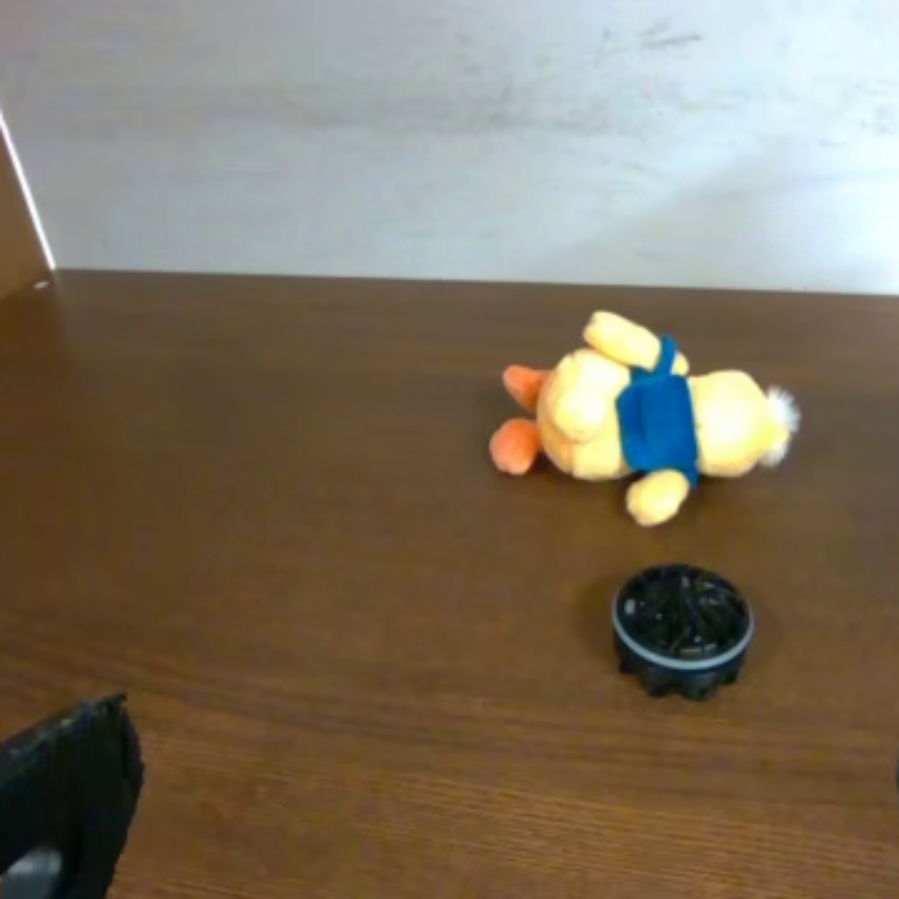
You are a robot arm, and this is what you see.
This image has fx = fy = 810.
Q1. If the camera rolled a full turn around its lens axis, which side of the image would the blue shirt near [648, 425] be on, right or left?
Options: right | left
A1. right

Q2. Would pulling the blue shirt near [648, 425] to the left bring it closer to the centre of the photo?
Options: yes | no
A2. yes

